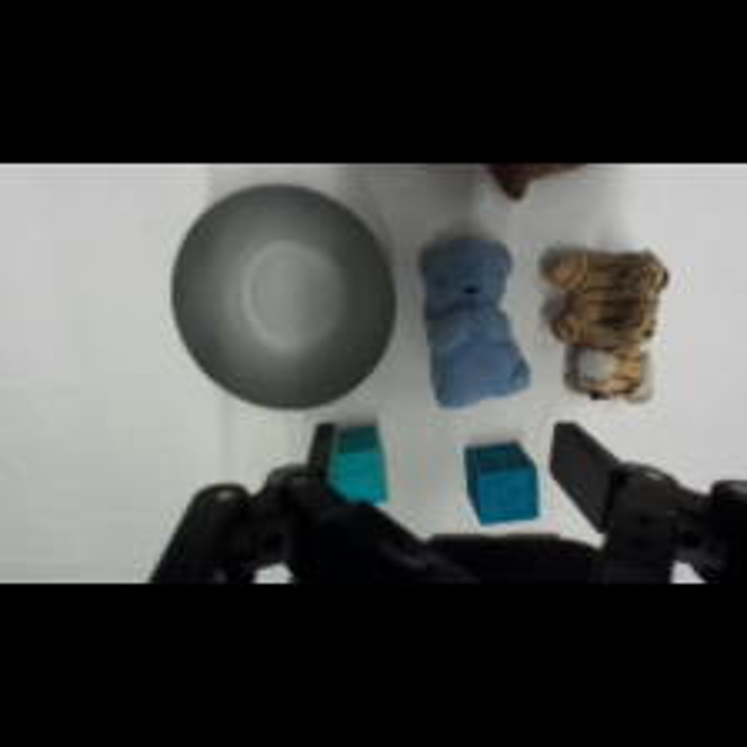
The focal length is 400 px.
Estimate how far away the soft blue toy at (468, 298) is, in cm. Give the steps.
Actual size ≈ 13.9 cm
Endpoints: (458, 234), (484, 399)
Apparent size = √((484 − 458)² + (399 − 234)²) = 167 px
Depth = focal length × actual size / apparent size = 400 × 13.9 / 167 = 33.3 cm
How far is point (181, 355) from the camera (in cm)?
38.2
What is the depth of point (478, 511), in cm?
38.0
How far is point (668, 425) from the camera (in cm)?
40.8
